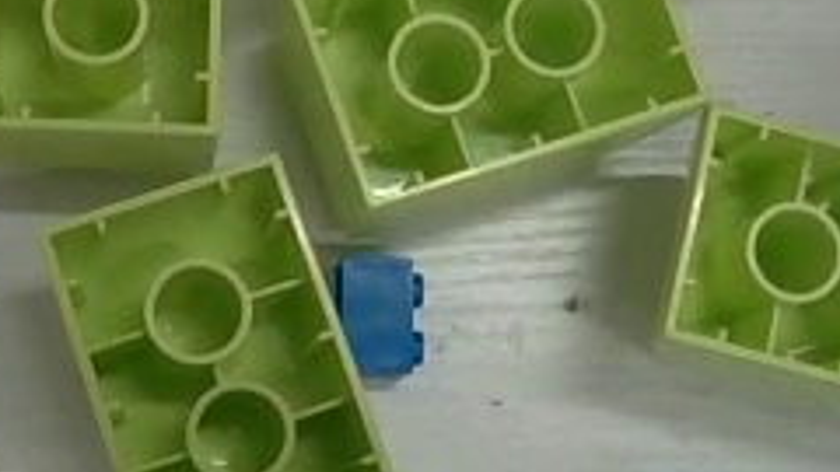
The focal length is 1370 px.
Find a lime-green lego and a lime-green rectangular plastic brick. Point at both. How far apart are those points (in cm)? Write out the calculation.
Lime-green lego: pixel (838, 263), depth ≈ 17.2 cm
Lime-green rectangular plastic brick: pixel (218, 368), depth ≈ 16.9 cm
Gap across the image ≈ 7.9 cm
Depth gap = 17.2 − 16.9 = 0.3 cm
Distance = √(gap across the image² + depth gap²) = √(7.9² + 0.3²) = 7.9 cm
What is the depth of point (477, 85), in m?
0.173
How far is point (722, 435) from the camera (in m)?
0.192
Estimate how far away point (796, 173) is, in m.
0.177
